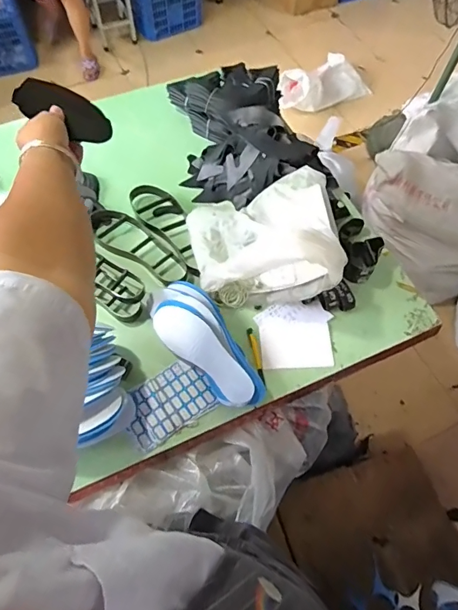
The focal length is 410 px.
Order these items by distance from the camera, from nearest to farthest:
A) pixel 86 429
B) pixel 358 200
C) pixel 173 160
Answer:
pixel 86 429 < pixel 173 160 < pixel 358 200

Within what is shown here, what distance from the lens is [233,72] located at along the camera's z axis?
128.1cm

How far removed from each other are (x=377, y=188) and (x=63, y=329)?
5.371 feet

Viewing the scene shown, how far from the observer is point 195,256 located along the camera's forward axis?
0.969m

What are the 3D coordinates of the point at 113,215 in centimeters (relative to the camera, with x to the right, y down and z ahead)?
(-29.1, -22.6, 104.0)

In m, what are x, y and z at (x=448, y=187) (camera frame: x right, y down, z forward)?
(0.808, -0.434, 1.521)

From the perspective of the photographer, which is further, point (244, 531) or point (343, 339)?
point (343, 339)

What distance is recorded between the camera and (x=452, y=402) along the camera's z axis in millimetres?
1602

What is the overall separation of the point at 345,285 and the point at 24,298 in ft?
2.532

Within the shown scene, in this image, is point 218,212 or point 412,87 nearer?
point 218,212

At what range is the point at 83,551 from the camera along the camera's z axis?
203 millimetres

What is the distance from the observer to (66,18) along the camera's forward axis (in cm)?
233.1

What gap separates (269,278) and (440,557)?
104.4 cm

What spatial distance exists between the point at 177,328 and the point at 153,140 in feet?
2.283

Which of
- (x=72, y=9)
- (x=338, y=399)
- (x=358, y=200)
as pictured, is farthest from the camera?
(x=72, y=9)

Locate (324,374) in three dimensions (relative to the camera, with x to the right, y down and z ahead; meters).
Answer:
(0.204, 0.149, 0.877)

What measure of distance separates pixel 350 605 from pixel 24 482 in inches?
53.73

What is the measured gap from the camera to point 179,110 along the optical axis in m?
1.282

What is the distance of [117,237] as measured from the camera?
1023 millimetres

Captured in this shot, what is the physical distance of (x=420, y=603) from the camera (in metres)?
1.194

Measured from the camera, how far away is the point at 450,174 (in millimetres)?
1505

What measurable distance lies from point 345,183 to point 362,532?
1.417 m
